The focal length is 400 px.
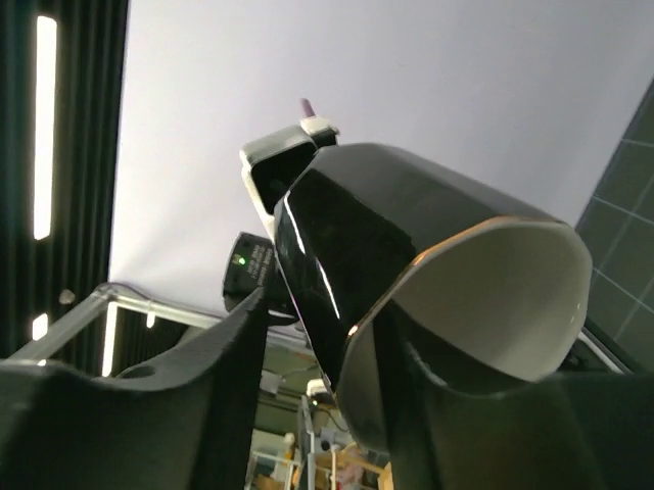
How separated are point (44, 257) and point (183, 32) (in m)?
2.471

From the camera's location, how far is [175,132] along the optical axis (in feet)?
2.622

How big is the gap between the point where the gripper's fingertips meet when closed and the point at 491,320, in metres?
0.071

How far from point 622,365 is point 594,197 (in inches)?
12.52

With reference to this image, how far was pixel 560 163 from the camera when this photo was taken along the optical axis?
778 millimetres

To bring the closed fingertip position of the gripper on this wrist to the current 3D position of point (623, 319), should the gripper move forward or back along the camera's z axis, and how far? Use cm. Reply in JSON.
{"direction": "forward", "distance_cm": 45.4}

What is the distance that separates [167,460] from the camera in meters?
0.062

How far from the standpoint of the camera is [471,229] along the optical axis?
0.102m

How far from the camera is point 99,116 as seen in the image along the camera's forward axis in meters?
2.518

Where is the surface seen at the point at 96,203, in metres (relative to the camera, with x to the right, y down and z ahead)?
(-1.618, -0.286, 2.771)

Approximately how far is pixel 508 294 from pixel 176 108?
0.782 meters

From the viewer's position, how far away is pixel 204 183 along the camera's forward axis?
83.4 cm

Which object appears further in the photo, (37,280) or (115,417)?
(37,280)

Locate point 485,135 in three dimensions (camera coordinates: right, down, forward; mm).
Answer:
(305, -212, 770)

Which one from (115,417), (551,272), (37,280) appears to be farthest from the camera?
(37,280)

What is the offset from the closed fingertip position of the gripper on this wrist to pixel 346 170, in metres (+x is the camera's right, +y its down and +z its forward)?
(0.010, -0.046, 0.002)

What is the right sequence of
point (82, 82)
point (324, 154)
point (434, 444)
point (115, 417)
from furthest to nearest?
point (82, 82) → point (324, 154) → point (434, 444) → point (115, 417)

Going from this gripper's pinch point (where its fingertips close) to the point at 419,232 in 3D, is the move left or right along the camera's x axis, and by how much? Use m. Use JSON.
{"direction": "right", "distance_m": 0.027}

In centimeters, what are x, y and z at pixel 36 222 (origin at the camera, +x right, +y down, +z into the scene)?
(-178.8, -13.9, 242.3)

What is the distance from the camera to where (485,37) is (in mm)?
710

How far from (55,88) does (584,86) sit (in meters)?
2.536

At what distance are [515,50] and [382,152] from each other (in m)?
0.710

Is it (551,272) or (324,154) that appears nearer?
(551,272)

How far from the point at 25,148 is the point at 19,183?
0.670 feet

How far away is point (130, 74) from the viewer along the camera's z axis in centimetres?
76.6

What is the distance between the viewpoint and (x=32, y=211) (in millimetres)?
2372

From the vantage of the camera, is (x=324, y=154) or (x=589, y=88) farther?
(x=589, y=88)
